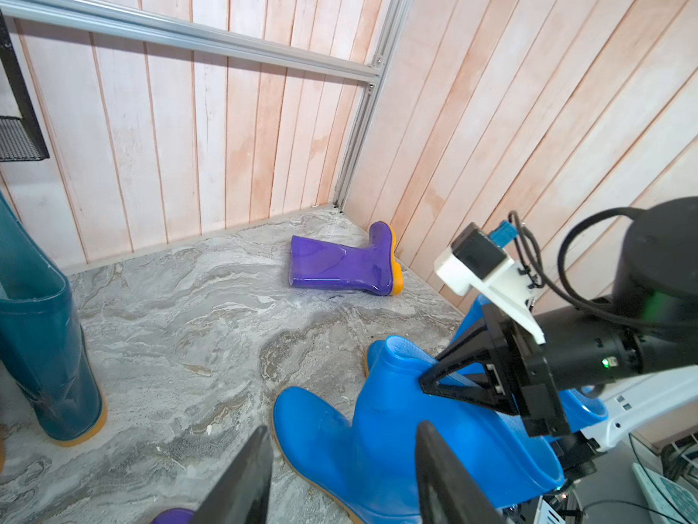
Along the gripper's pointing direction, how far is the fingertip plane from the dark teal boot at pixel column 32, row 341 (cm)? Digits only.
11.2
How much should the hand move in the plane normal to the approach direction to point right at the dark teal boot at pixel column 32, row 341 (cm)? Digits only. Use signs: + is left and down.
[23.5, 5.8]
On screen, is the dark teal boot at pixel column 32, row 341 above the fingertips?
yes
